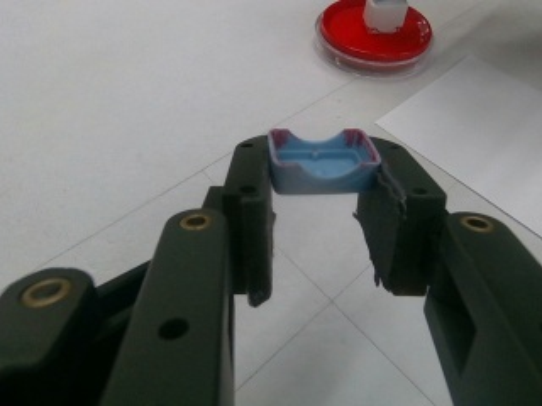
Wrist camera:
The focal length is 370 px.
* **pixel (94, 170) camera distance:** 19.0 centimetres.
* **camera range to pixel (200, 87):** 22.9 centimetres.
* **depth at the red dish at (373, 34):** 24.2 centimetres.
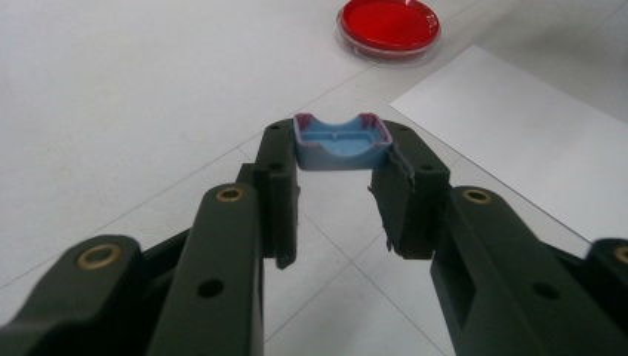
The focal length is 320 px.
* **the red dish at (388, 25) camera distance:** 24.6 centimetres.
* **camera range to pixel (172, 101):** 20.7 centimetres.
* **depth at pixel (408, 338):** 13.2 centimetres.
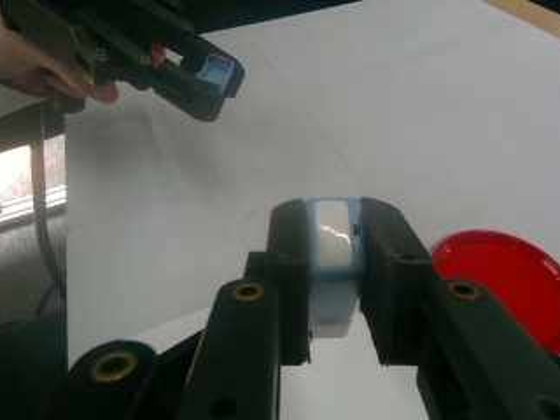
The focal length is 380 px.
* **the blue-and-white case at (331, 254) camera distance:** 7.9 centimetres.
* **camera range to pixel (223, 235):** 24.8 centimetres.
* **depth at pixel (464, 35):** 40.2 centimetres.
